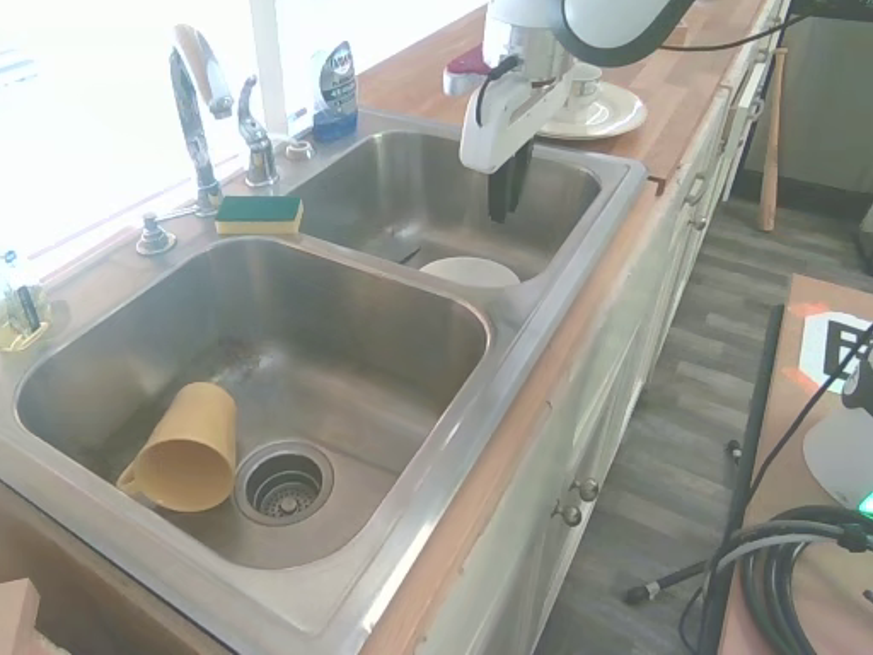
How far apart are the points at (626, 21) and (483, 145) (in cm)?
17.6
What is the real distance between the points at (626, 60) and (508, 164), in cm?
19.8
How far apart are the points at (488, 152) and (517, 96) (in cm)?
6.0
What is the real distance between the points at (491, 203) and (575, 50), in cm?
24.3
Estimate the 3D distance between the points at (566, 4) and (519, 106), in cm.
15.7
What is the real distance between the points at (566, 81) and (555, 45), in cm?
13.4
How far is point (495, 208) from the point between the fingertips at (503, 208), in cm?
2.5
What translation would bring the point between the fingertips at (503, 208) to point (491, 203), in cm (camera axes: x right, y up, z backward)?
-1.7, 0.4, 2.4
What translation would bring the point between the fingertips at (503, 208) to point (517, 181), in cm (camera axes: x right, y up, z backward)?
1.3, 3.0, 1.1
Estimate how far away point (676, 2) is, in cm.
47.4
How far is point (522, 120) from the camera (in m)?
0.665
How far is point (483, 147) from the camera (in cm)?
62.6
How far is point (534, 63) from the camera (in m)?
0.625
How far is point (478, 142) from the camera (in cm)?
62.6
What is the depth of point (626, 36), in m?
0.493
